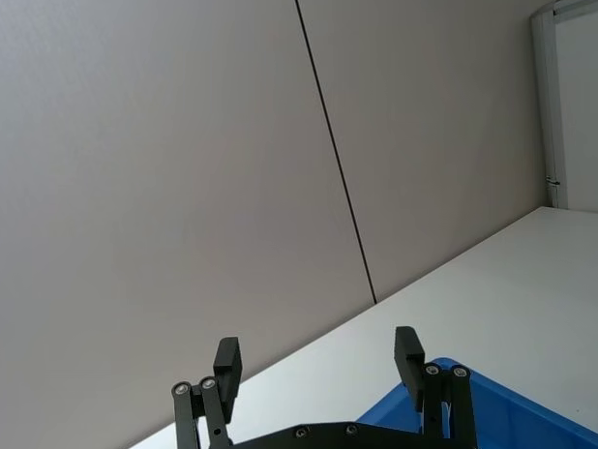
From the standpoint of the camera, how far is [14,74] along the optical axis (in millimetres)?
373

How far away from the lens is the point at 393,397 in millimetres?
331

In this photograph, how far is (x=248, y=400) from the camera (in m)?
0.48

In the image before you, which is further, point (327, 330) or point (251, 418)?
point (327, 330)

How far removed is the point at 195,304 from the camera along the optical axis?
19.31 inches

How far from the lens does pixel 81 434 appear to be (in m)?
0.45

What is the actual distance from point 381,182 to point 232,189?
23.5 cm

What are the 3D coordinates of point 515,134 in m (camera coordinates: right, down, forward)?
(0.403, -0.167, 0.701)

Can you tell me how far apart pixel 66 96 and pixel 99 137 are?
2.01 inches

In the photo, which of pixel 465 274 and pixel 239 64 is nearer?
pixel 239 64

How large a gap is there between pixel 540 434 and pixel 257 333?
34.4 centimetres

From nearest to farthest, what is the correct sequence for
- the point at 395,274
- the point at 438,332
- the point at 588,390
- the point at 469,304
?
the point at 588,390, the point at 438,332, the point at 469,304, the point at 395,274

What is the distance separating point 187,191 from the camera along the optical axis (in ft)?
1.52

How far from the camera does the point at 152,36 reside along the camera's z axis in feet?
1.38

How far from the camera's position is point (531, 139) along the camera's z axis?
722 mm

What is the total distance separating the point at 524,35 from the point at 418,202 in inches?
14.61

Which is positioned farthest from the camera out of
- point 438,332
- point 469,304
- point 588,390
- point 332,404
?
point 469,304

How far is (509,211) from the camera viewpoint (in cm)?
72.7

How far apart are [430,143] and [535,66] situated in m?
0.28

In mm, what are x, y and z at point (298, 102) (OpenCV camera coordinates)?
(-1, -164, 507)

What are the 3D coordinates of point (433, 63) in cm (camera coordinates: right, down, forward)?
(21.2, -25.5, 59.4)

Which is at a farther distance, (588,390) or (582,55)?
(582,55)

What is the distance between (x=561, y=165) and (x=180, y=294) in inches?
27.52
